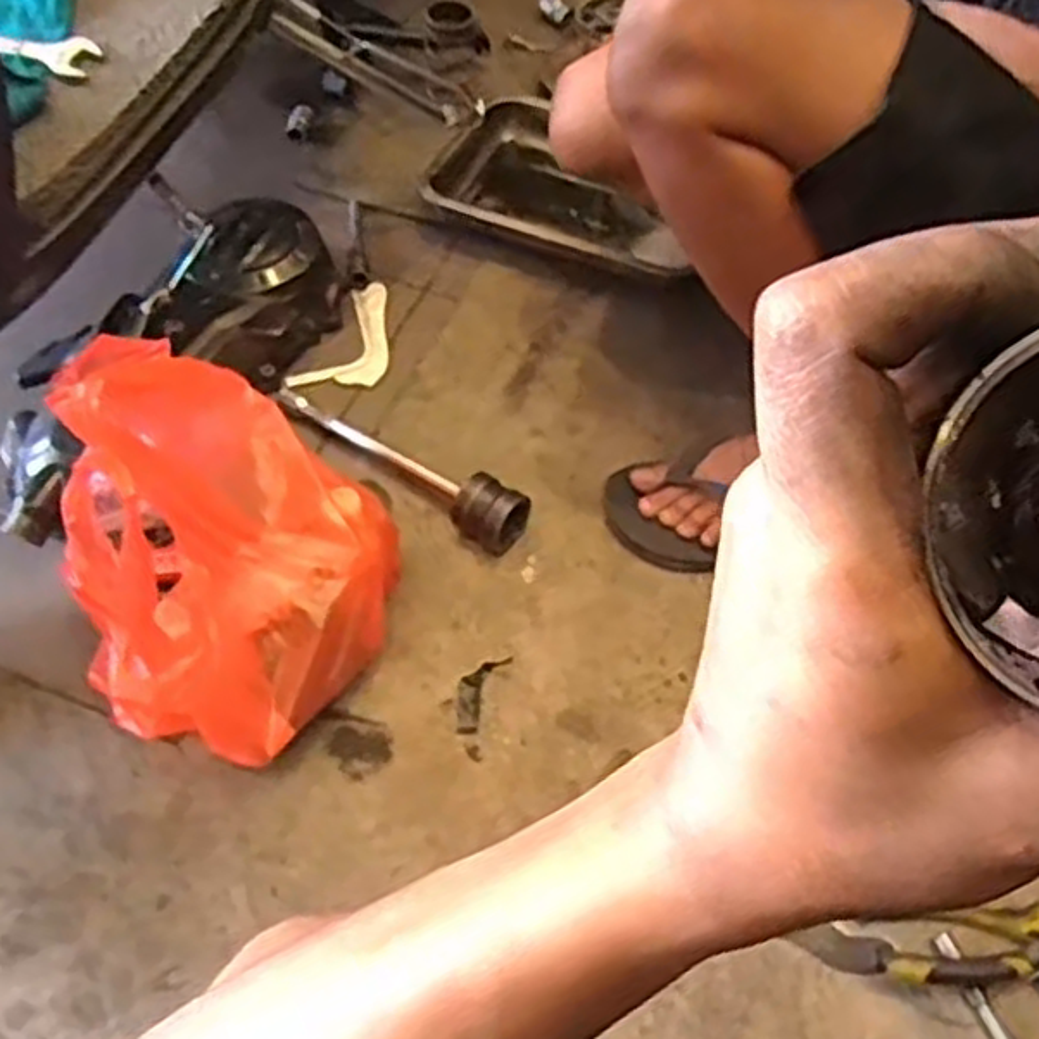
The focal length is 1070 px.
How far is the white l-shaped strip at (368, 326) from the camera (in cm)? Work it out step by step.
Edges: (379, 281), (298, 388)
True span: about 13.2 cm
Span in the image = sqrt((379 - 298)^2 + (388 - 281)^2) = 134 px
Distance = focal length * true span / span in the image = 1070 * 13.2 / 134 = 105.4 cm
